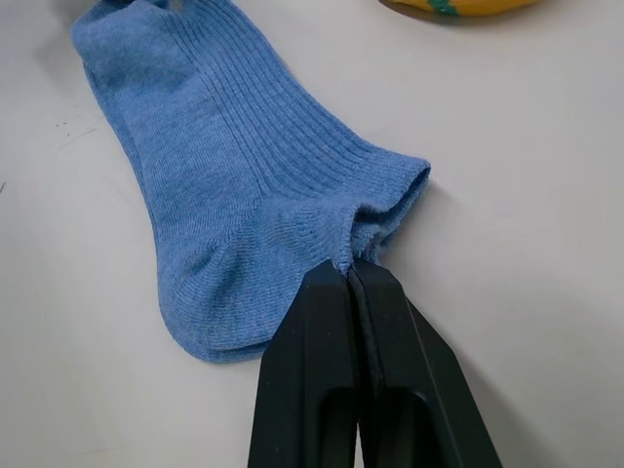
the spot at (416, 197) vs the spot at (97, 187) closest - the spot at (416, 197)
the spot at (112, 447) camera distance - 0.12 m
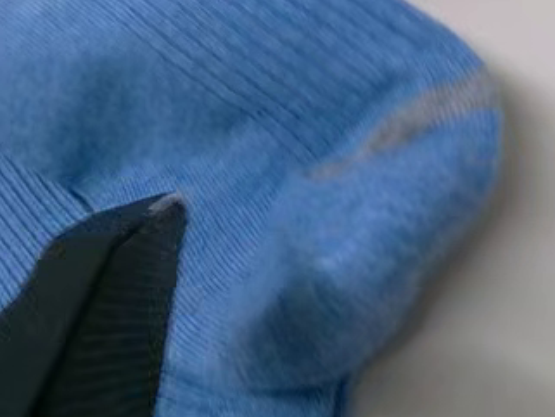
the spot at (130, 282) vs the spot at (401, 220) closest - the spot at (130, 282)
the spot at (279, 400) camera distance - 0.12 m
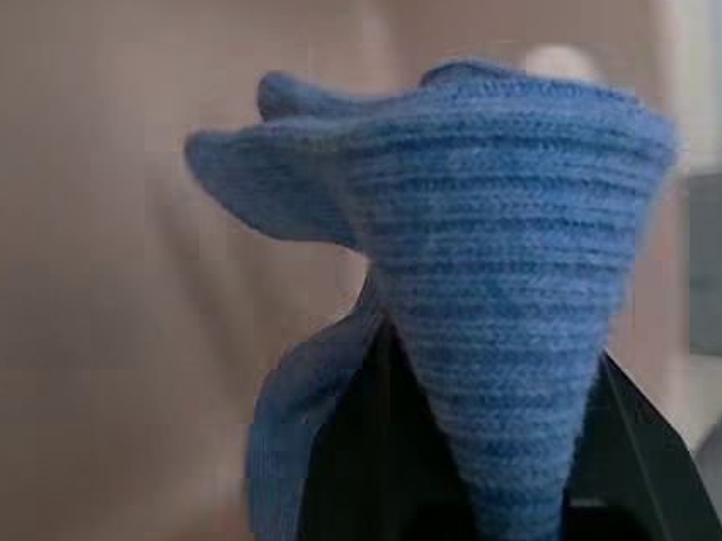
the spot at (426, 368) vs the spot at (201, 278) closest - the spot at (426, 368)
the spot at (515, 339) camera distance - 0.05 m
